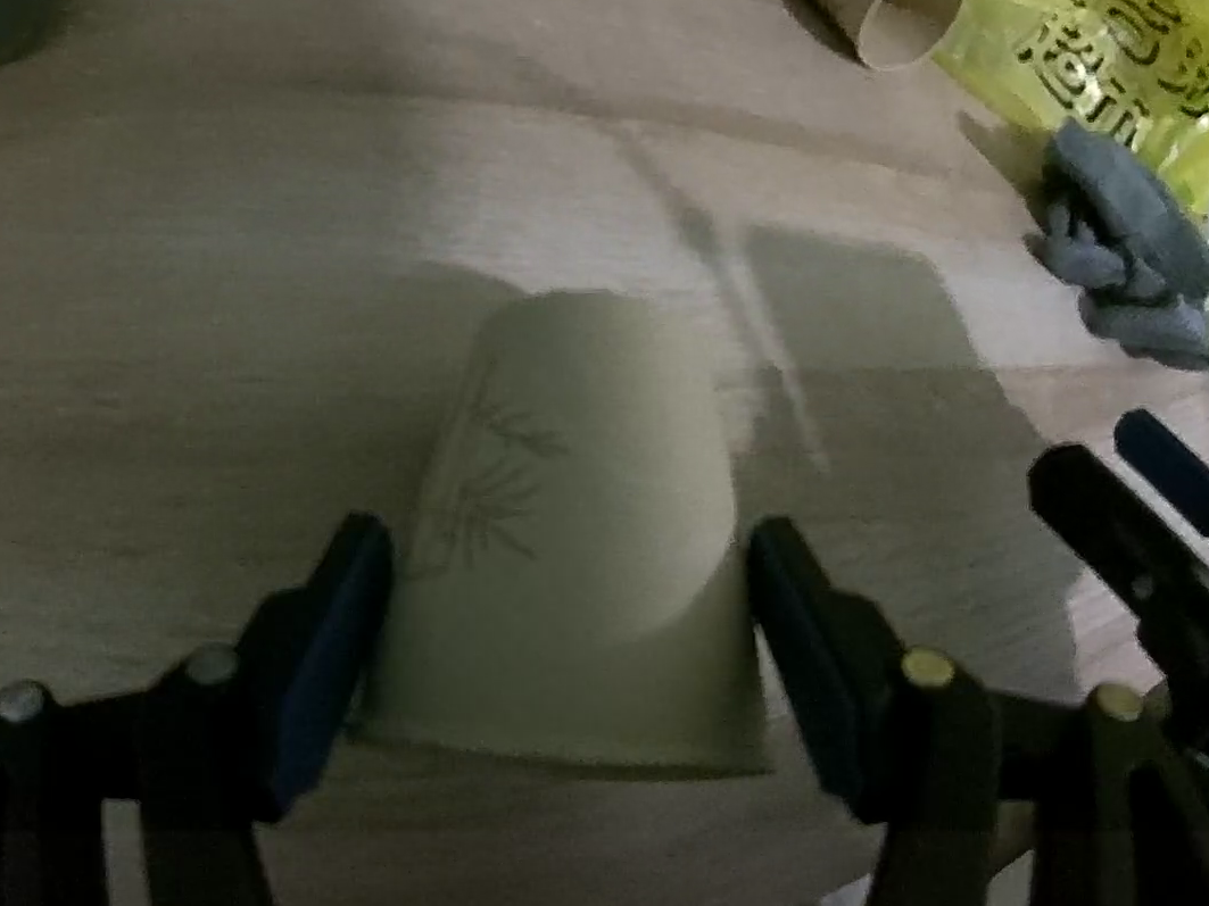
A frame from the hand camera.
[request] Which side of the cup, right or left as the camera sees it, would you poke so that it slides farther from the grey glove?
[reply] Right.
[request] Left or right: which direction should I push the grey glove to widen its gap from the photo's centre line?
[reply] Right.
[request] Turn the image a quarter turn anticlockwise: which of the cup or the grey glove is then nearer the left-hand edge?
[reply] The grey glove.
